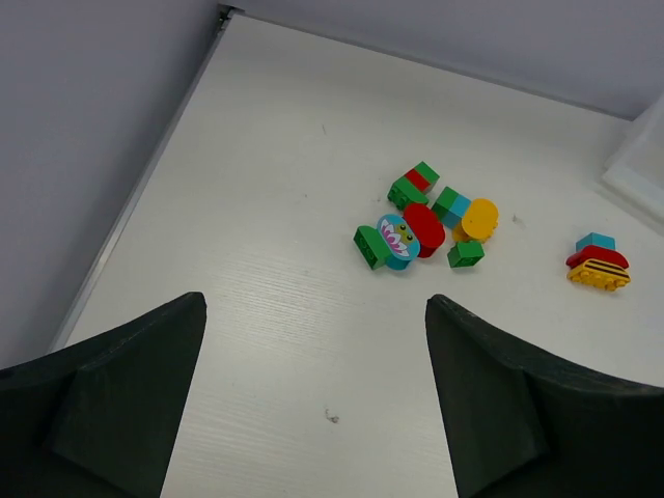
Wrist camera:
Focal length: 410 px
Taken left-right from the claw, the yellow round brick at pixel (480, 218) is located 19.3cm right.
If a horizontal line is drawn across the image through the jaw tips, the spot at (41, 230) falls above it.
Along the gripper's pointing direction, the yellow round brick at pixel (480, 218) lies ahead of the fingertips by 27.3cm.
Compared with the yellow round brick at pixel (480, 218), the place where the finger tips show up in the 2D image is lower.
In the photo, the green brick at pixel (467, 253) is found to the right of the gripper.
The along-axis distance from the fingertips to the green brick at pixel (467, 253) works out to 22.5cm.
